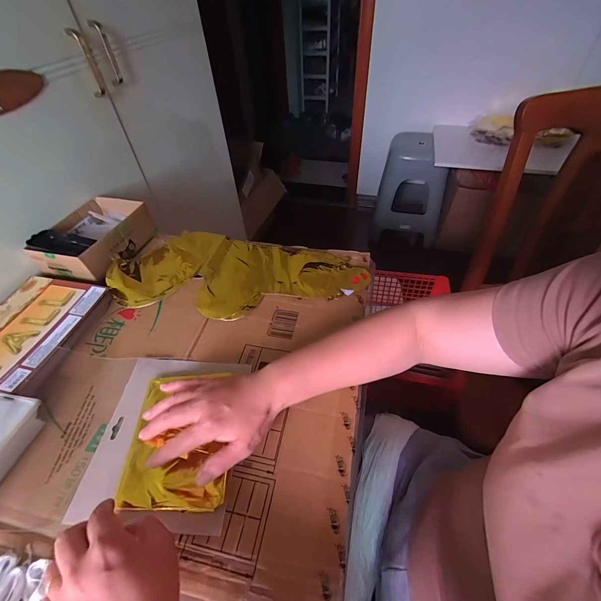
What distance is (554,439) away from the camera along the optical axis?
0.223 meters

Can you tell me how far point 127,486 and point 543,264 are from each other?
0.994 metres

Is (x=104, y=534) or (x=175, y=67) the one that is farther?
(x=175, y=67)

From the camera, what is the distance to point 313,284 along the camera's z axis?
53.4 cm

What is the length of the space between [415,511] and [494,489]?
0.194 m

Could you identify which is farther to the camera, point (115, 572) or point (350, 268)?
point (350, 268)

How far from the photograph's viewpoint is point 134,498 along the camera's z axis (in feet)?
1.055

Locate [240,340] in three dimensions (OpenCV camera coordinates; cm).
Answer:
(-9.0, 6.1, 45.8)

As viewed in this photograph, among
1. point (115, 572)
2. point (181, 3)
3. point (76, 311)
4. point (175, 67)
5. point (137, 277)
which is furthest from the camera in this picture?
point (175, 67)

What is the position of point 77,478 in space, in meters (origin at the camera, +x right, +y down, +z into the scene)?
(-0.252, 0.201, 0.343)

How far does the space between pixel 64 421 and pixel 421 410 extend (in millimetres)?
719

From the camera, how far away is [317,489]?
0.330m

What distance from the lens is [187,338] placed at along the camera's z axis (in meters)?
0.464

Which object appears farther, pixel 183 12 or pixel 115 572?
pixel 183 12

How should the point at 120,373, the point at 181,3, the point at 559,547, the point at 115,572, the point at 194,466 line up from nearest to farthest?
the point at 559,547 < the point at 115,572 < the point at 194,466 < the point at 120,373 < the point at 181,3

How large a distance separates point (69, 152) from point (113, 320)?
42.5 cm

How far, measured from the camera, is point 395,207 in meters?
2.178

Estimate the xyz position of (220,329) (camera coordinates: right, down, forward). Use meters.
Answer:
(-0.124, 0.045, 0.472)

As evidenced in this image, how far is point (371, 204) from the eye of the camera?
97.25 inches

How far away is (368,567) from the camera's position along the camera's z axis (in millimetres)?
464

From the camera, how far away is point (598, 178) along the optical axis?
71.4 cm

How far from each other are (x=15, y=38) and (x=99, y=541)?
75.1 cm

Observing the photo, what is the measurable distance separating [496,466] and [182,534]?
0.302m
